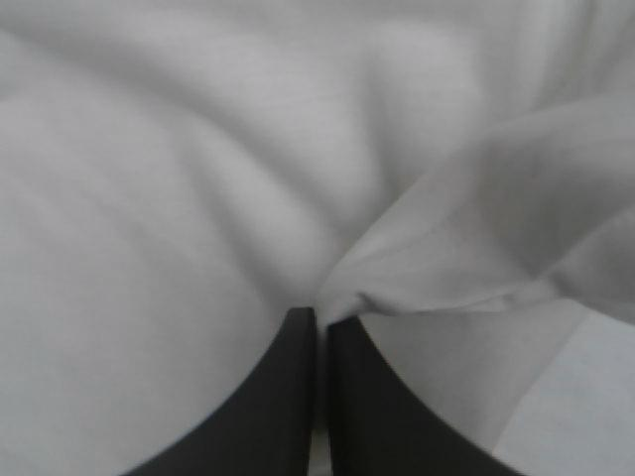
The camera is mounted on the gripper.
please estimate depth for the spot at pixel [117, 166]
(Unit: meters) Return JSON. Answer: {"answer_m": 0.147}
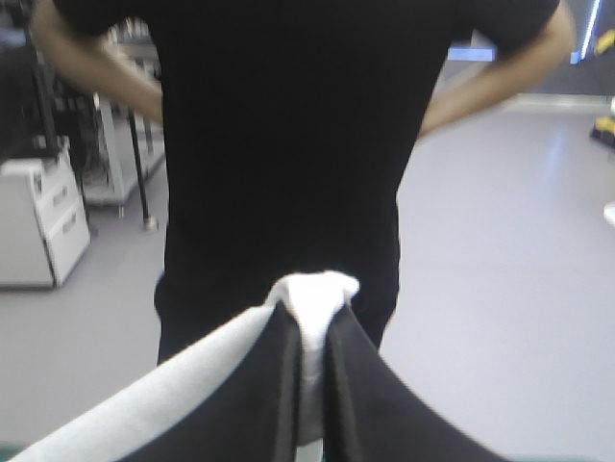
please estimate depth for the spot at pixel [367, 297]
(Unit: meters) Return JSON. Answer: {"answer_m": 0.686}
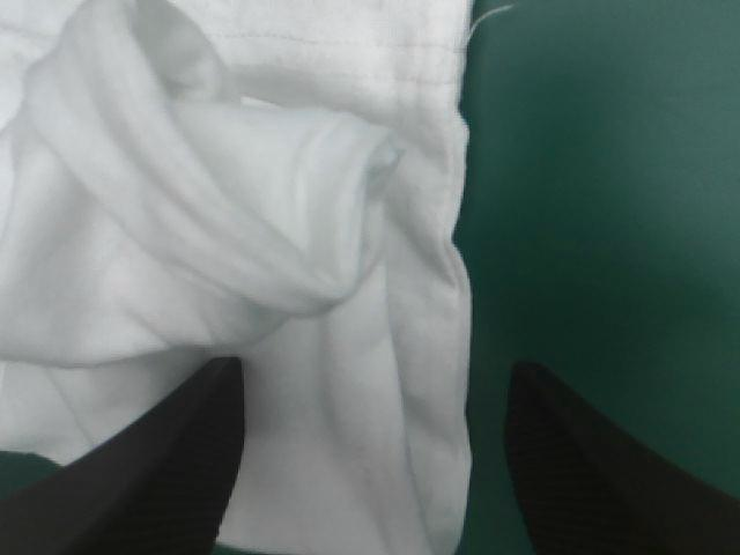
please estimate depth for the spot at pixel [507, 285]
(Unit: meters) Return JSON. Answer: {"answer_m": 0.136}
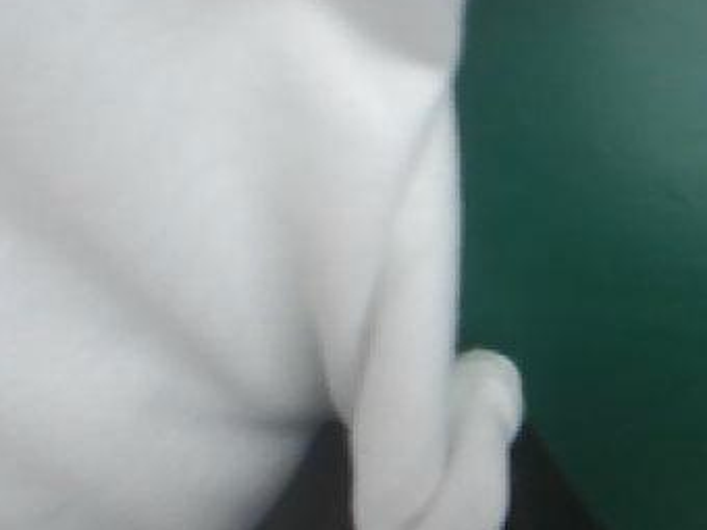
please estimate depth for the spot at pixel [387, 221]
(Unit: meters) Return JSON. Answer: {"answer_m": 0.100}
